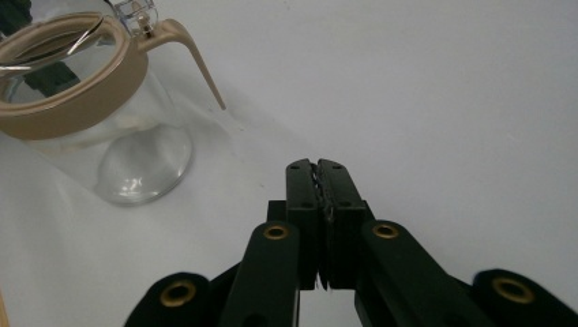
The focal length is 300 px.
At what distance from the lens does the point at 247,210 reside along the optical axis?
7.46 inches

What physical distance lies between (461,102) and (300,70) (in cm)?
12.9

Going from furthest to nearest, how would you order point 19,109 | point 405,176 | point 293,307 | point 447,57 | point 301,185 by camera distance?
point 447,57, point 405,176, point 19,109, point 301,185, point 293,307

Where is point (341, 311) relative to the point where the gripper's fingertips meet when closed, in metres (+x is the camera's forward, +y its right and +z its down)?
(0.038, 0.018, 0.067)

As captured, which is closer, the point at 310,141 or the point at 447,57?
the point at 310,141

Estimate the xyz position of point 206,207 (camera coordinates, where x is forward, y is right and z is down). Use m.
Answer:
(0.194, -0.053, 0.029)

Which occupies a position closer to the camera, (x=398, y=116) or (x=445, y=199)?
(x=445, y=199)

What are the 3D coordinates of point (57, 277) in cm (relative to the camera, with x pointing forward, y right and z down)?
(17.9, -14.0, 6.9)

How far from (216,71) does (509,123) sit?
235 millimetres

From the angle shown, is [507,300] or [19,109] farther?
[19,109]

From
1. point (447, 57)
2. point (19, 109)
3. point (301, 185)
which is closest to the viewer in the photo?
point (301, 185)

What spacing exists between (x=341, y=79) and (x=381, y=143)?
7.1 cm

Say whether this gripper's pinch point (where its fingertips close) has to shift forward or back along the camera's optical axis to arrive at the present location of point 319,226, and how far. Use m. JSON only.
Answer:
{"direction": "back", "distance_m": 0.031}

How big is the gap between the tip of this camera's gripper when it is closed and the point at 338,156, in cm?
9.7

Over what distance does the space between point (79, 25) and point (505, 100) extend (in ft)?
0.892

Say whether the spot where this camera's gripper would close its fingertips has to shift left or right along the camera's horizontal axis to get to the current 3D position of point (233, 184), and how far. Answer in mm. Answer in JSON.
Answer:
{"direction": "left", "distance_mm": 46}

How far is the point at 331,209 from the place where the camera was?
0.255 ft

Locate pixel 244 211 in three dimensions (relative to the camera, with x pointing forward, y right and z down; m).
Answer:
(0.189, -0.028, 0.030)

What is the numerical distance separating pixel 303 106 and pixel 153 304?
7.75 inches

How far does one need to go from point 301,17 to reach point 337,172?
10.05 inches

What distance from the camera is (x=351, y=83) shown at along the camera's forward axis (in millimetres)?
241

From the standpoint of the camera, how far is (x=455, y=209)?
17.4cm

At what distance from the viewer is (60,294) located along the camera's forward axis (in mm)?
173

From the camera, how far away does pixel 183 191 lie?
203 mm

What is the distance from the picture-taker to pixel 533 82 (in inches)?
8.68

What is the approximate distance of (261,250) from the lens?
0.065 metres

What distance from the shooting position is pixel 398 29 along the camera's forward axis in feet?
0.896
